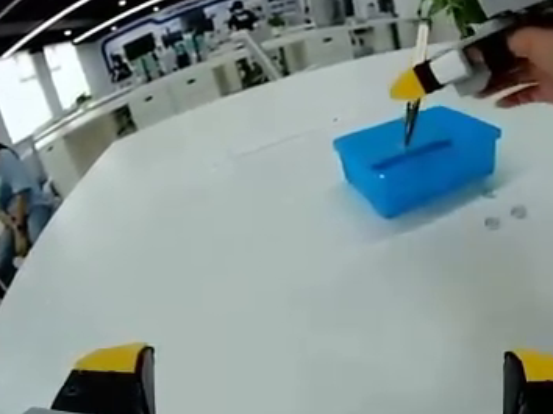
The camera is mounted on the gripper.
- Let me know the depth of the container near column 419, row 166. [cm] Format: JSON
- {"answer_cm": 29.1}
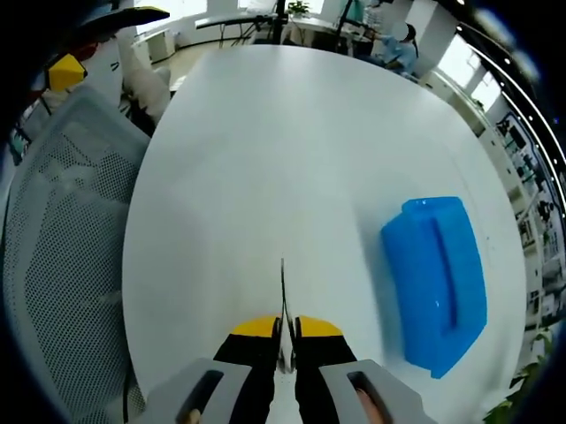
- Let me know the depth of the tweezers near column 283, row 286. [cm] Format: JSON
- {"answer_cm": 14.6}
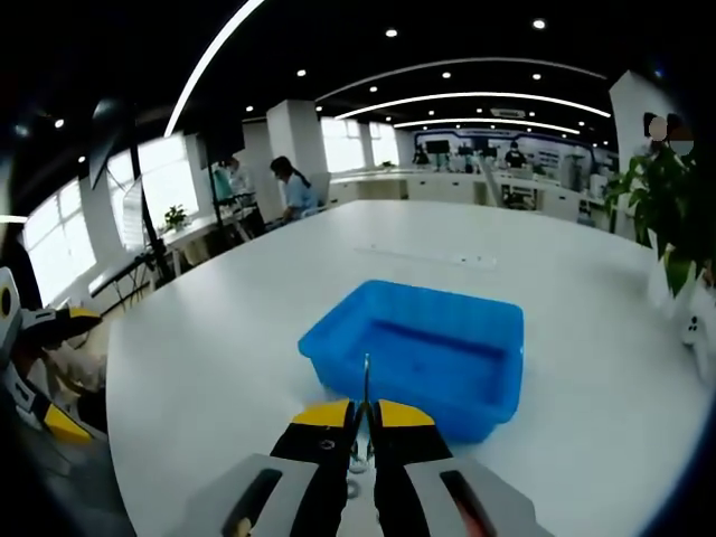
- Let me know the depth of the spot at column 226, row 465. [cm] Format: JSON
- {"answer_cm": 12.8}
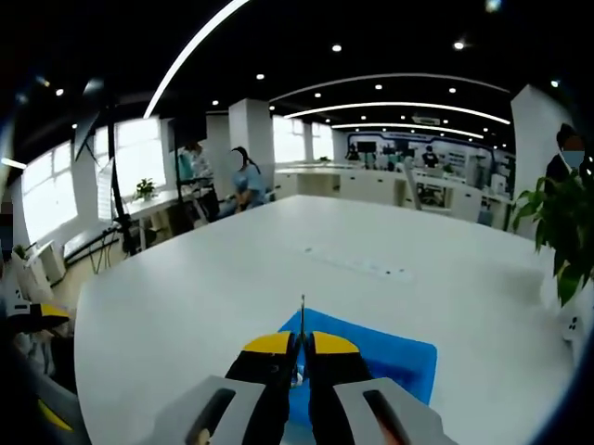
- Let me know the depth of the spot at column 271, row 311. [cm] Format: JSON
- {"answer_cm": 29.3}
